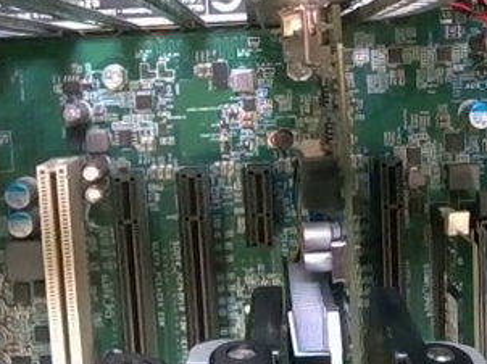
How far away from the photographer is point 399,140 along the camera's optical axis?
202 mm

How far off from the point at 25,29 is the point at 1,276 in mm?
85

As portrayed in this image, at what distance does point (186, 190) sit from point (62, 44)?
2.38 inches

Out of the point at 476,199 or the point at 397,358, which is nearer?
the point at 397,358

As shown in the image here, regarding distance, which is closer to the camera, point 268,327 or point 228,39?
point 268,327

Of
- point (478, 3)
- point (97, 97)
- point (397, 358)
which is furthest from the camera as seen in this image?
point (97, 97)

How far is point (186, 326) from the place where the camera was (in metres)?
0.21

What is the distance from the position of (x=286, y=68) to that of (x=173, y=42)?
0.04m

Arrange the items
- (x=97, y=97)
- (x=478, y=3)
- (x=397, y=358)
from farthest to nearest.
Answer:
(x=97, y=97) → (x=478, y=3) → (x=397, y=358)

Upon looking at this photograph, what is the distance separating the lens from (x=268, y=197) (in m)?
0.20

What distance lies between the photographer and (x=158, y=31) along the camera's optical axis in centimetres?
19.7

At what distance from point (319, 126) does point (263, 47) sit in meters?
0.03

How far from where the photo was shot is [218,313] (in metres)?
0.21

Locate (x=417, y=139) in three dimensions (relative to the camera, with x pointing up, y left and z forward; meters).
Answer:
(0.014, -0.056, 0.202)

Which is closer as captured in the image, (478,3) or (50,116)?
(478,3)

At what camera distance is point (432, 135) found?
20.2 cm

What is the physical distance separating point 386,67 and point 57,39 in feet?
0.34

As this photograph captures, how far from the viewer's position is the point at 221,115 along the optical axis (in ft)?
0.66

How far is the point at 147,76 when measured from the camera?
0.20 m

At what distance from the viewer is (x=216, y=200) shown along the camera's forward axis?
0.678ft

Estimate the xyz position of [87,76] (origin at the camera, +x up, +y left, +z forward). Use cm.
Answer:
(3.4, 4.9, 20.1)

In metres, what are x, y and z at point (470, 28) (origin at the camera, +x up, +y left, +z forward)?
(0.049, -0.073, 0.196)

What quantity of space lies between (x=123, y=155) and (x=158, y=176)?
1.3cm
